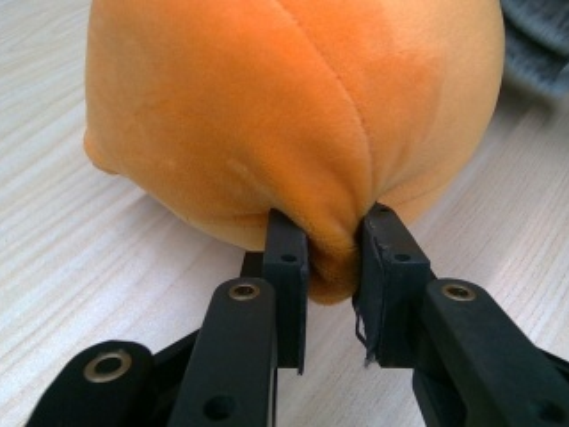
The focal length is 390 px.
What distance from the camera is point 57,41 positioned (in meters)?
0.23

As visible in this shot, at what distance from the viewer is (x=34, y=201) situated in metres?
0.17

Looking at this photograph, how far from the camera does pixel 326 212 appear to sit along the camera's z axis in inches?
3.44

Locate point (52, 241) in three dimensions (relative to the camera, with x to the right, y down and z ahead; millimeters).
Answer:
(-94, 11, 158)

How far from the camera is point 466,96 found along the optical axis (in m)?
0.11

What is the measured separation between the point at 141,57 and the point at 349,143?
50 mm

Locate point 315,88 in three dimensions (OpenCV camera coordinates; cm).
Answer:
(0.6, -2.5, 7.5)

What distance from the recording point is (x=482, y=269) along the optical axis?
150 mm

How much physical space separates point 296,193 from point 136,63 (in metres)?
0.04

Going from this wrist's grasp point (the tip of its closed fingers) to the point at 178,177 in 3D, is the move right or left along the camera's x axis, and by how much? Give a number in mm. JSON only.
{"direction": "left", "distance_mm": 44}

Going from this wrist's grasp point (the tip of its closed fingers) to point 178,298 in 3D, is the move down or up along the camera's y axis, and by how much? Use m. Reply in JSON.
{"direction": "down", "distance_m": 0.024}

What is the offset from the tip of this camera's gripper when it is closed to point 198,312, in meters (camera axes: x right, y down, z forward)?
(-0.044, 0.028, 0.028)

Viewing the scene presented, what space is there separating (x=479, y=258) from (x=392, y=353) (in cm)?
9.4

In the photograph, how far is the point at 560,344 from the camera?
134 millimetres

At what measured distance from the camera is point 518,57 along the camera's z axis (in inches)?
6.87

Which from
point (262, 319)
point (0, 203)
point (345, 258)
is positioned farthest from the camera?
point (0, 203)

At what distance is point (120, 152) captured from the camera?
0.356ft

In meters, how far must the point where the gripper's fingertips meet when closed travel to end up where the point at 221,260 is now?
0.06

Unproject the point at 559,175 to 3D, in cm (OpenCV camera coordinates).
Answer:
(12.9, -1.8, 17.6)

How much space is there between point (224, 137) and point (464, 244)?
0.11 metres

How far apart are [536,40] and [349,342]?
0.15 metres

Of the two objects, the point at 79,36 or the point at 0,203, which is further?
the point at 79,36

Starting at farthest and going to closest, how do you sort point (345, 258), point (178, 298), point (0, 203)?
point (0, 203), point (178, 298), point (345, 258)

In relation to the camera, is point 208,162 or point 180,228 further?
point 180,228

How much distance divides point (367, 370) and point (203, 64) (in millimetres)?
107

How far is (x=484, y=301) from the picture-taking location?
0.07 metres
